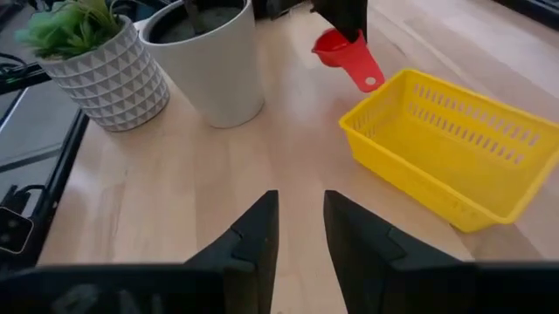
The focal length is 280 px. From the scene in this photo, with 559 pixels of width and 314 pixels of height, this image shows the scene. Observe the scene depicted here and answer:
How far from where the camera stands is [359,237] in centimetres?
7.3

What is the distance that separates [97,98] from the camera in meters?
0.385

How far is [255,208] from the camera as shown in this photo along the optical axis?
0.293ft

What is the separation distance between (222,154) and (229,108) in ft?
0.196

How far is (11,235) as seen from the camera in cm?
30.3

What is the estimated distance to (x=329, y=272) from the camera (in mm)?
246

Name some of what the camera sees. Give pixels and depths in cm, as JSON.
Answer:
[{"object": "red cup", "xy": [347, 57], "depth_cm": 35.4}, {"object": "bright yellow basket", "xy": [454, 157], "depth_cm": 29.3}]

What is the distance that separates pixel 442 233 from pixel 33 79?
793 millimetres

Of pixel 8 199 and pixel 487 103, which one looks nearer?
pixel 487 103

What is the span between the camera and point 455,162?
0.949ft

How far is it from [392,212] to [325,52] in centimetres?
21.3

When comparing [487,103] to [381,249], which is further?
[487,103]

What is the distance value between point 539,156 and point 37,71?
848 millimetres

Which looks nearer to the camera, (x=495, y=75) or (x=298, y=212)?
(x=298, y=212)

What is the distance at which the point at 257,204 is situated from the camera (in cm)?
9.2

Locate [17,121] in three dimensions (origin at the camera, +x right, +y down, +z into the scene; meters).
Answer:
(-0.483, -0.063, 0.517)

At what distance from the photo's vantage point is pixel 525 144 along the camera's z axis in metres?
0.250

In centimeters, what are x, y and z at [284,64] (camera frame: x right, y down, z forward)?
(0.6, -15.5, 47.8)
